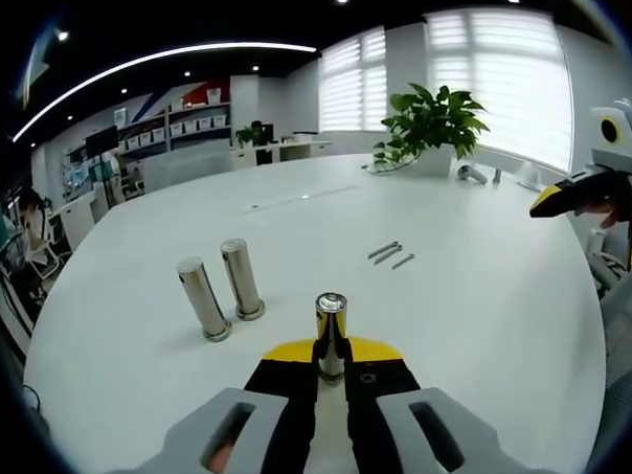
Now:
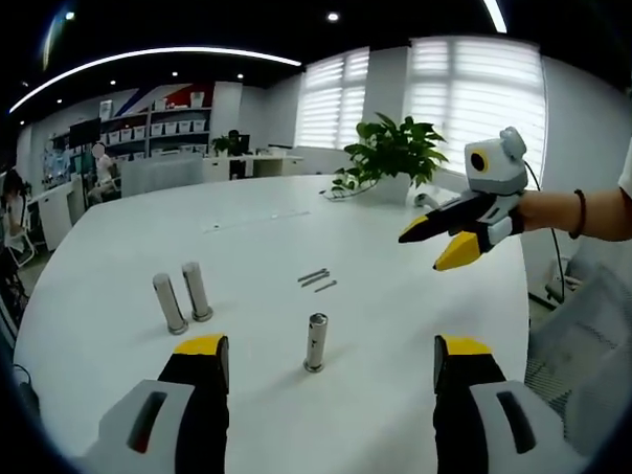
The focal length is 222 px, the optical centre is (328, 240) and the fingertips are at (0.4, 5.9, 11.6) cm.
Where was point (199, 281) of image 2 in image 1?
[246, 265]
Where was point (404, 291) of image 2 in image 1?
[485, 262]
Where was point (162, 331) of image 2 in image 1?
[197, 336]
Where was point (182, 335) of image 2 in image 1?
[226, 341]
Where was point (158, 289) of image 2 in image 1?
[186, 280]
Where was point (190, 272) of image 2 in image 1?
[234, 252]
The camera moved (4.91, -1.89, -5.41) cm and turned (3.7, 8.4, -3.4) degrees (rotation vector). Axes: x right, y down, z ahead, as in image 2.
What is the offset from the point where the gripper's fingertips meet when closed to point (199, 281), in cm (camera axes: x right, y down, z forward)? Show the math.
Match in image 1: (246, 265)
Lens distortion: too large to triangulate
Depth ≈ 19.5 cm
Right of the camera ≈ -13.1 cm
Down from the camera ≈ 4.2 cm
Offset = (right, down, depth) - fingertips = (-13.1, 4.2, 19.5) - (0.4, 5.9, 11.6) = (-13.5, -1.7, 7.9) cm
If I closed now, would that point be between the fingertips? no
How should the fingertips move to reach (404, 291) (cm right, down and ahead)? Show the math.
Match in image 1: (485, 262)
Lens distortion: too large to triangulate
Depth ≈ 30.5 cm
Right of the camera ≈ 11.1 cm
Down from the camera ≈ 7.4 cm
Offset = (right, down, depth) - fingertips = (11.1, 7.4, 30.5) - (0.4, 5.9, 11.6) = (10.7, 1.5, 18.9) cm
If I closed now, would that point be between the fingertips? no
